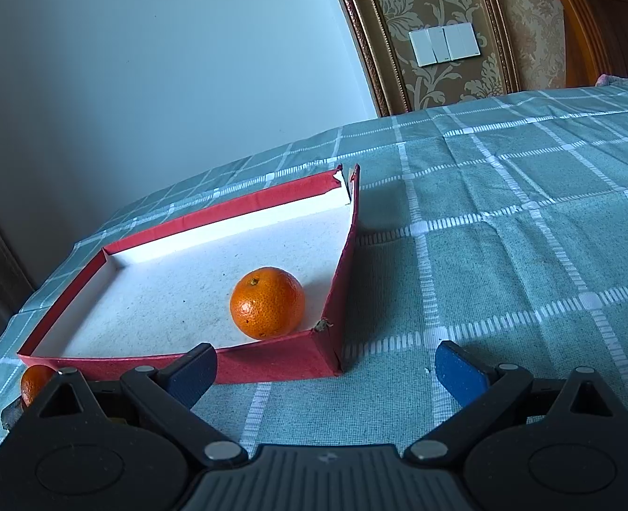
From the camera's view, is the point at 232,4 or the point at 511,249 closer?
the point at 511,249

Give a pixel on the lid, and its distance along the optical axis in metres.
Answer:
(278, 362), 0.166 metres

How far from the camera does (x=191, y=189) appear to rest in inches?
24.01

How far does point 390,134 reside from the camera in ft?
1.566

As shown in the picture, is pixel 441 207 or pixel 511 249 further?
pixel 441 207

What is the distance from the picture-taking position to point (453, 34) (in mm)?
674

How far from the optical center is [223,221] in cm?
34.4

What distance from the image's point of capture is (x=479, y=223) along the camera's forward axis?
0.233 metres

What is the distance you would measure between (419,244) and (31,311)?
566 millimetres

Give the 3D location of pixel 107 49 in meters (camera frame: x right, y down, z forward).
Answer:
(-0.539, -0.536, 0.682)

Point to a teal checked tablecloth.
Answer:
(518, 231)

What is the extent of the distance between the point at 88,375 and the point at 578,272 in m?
0.322

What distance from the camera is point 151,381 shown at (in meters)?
0.082

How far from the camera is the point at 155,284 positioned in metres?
0.319

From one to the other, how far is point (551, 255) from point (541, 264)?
0.45 inches

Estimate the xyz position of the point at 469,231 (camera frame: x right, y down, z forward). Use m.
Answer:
(0.108, -0.017, 0.227)

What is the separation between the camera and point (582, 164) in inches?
9.81

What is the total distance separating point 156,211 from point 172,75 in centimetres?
42.9

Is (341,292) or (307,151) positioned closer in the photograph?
(341,292)
